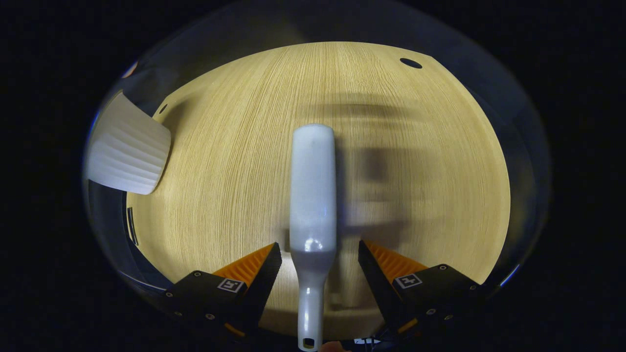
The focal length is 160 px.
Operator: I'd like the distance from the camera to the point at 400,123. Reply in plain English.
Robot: Estimated at 17.2 cm.
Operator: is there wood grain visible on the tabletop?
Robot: Yes, there is
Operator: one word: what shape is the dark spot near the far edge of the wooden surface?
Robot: Oval
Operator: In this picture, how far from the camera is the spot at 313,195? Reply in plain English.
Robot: Its depth is about 12.7 cm.
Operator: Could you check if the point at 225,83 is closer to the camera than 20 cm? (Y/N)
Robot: N.
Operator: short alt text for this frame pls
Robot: Gripper over a pale handled object on a wooden table
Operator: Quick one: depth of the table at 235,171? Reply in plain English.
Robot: About 18.0 cm from the camera.
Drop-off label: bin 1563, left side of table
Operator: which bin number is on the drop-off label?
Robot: Bin 1563
